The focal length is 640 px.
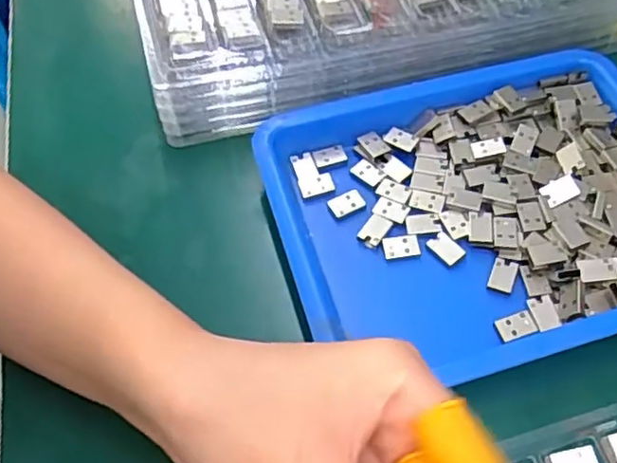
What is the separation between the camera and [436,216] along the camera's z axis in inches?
12.93

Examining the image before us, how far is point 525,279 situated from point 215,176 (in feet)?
0.596

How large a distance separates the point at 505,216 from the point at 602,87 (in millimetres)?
112

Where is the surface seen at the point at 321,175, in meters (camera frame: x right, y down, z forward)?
(0.008, -0.031, 0.351)

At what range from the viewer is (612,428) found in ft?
0.859

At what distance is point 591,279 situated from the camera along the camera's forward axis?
0.292 m

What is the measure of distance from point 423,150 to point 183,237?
0.140 m

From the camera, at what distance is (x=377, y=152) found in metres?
0.353

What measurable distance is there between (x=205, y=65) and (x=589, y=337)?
0.244 metres

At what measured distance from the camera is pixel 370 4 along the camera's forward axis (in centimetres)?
37.5

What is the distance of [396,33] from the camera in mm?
369

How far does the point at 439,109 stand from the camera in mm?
362

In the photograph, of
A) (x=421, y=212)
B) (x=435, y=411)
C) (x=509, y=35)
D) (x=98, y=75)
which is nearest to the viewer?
(x=435, y=411)

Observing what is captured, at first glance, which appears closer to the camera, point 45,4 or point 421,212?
point 421,212

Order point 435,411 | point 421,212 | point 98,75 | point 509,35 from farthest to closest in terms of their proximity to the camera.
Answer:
point 98,75
point 509,35
point 421,212
point 435,411

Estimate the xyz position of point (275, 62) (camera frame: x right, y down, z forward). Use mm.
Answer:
(-18, -94, 360)

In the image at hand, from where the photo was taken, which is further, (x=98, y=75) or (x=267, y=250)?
(x=98, y=75)

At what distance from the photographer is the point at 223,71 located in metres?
0.360

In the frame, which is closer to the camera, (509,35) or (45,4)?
(509,35)

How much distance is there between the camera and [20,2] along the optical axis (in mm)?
477

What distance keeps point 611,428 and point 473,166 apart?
150 millimetres

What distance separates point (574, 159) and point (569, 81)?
56 mm

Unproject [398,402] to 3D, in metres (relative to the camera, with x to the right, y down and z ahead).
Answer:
(0.027, 0.052, 0.190)
